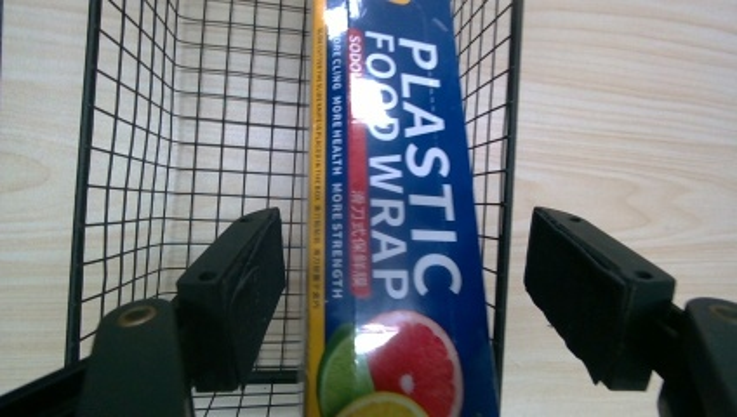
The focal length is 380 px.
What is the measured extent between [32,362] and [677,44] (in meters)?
0.420

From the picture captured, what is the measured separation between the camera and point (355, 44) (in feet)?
0.386

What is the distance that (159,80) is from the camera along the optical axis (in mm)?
192

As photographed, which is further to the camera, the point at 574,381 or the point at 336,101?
the point at 574,381

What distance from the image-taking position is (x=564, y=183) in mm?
235

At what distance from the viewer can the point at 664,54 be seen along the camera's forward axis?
24.6 centimetres

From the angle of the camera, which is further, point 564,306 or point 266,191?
point 266,191

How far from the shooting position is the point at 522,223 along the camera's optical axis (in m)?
0.230

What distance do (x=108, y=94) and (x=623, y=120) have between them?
30.0cm

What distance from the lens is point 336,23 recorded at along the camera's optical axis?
0.119m

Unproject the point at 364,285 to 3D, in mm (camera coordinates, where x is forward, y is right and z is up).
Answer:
(96, -1, -19)

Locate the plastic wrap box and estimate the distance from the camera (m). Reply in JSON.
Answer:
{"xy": [395, 216], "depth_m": 0.104}

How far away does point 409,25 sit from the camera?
4.97 inches

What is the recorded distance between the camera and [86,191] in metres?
0.123

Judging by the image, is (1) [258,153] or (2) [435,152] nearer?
(2) [435,152]

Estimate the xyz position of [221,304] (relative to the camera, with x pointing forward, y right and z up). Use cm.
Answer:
(6.7, -2.6, -1.7)

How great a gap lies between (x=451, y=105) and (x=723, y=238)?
0.857 ft

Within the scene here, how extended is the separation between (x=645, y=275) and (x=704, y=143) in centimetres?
26.1
